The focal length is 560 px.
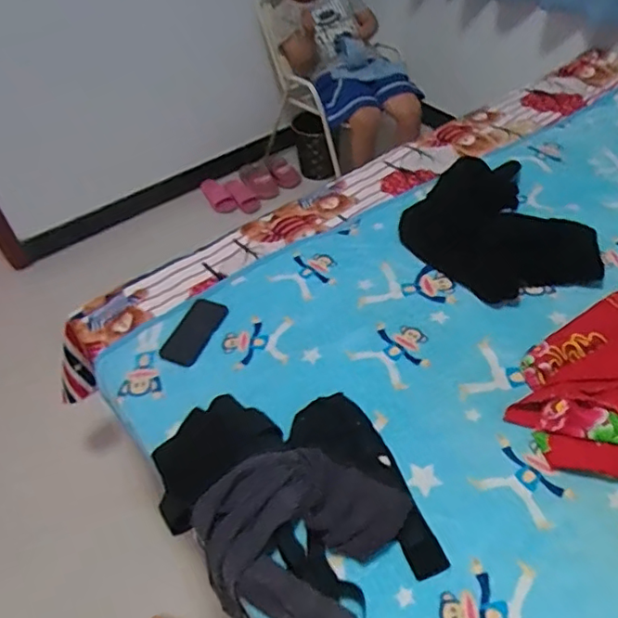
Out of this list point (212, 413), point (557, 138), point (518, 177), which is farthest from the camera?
point (557, 138)

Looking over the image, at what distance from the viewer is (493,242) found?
4.272 feet

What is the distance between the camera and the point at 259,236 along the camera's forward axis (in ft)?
4.677

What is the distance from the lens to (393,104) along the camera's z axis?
2.171 metres

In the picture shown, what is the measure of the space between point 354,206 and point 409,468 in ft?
2.597

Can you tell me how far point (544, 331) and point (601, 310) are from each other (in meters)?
0.122

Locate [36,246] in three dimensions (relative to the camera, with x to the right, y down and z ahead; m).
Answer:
(-1.208, -0.278, 2.502)

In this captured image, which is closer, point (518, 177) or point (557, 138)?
point (518, 177)

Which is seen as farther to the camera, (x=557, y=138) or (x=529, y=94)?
(x=529, y=94)

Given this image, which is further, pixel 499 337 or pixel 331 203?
pixel 331 203

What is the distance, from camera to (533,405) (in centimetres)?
96.6

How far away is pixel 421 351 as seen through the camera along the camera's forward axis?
1.100 metres

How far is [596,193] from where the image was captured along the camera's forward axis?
4.595 ft

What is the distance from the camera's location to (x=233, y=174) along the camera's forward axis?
113.28 inches

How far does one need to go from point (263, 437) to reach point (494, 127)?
4.119 ft

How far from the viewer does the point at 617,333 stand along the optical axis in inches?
41.36

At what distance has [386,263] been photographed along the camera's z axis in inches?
50.84

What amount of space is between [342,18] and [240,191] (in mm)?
885

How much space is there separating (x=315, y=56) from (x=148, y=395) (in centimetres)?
173.2

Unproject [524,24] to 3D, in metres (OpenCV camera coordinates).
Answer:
(0.887, -1.169, 2.318)

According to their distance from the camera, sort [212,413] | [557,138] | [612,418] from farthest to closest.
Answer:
1. [557,138]
2. [212,413]
3. [612,418]

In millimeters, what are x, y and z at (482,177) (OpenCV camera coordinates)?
(442, -336, 1441)

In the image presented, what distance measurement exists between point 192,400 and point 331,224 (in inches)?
23.81
